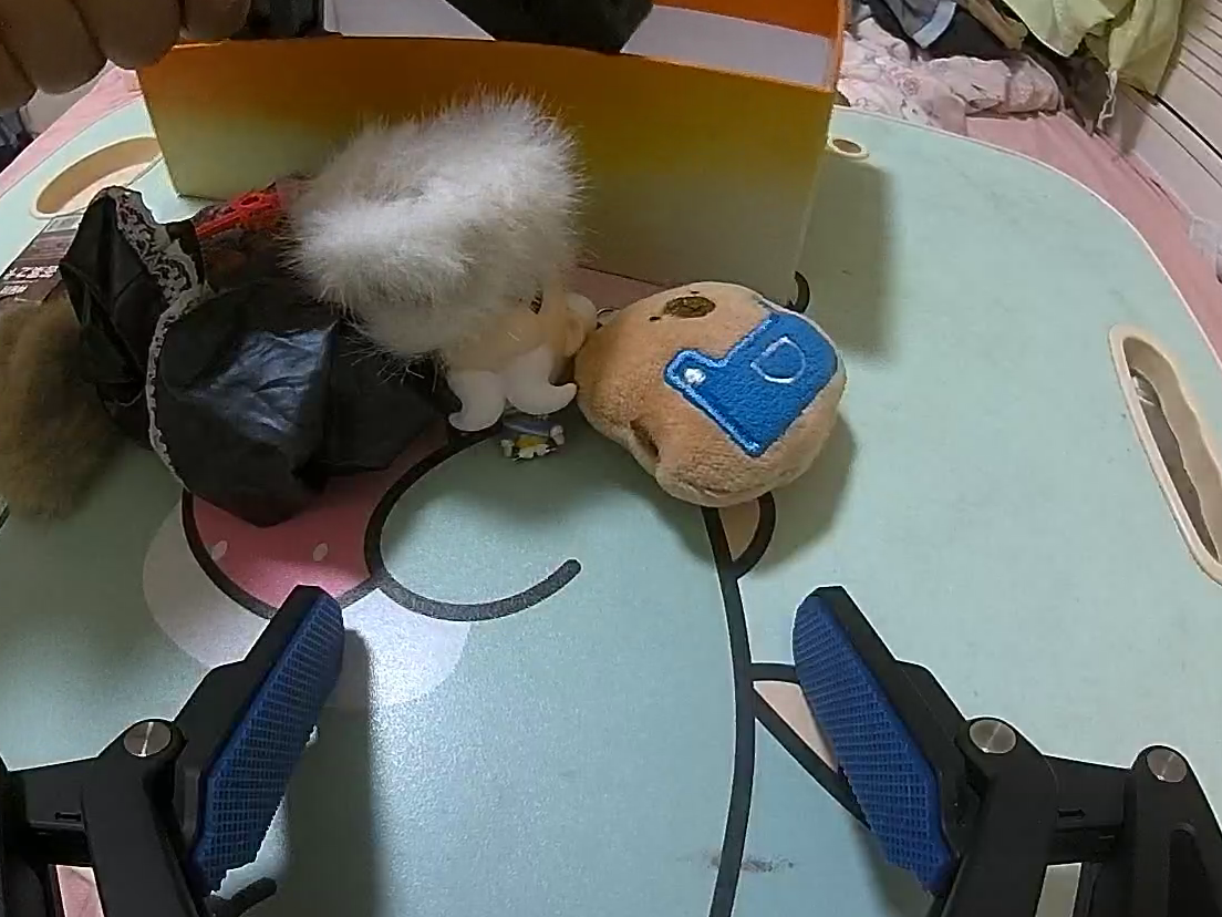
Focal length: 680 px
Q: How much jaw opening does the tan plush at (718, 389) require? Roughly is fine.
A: 48 millimetres
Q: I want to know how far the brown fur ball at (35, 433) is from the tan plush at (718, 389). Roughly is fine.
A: 149 millimetres
